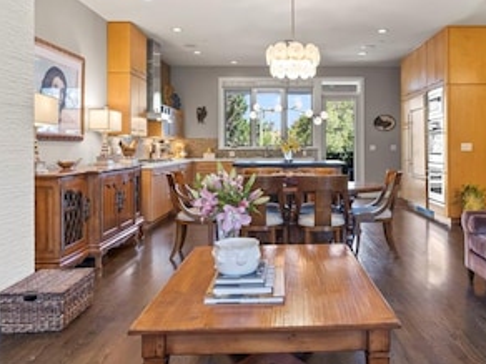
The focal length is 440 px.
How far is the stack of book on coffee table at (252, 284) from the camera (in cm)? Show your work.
Endpoints: (206, 292), (285, 291)
Physical size ≈ 36.1 cm
Size in pixels = √((285 − 206)² + (292 − 291)²) = 79 px
Distance from the camera = focal length × physical size ÷ size in pixels = 440 × 36.1 ÷ 79 = 201.1 cm
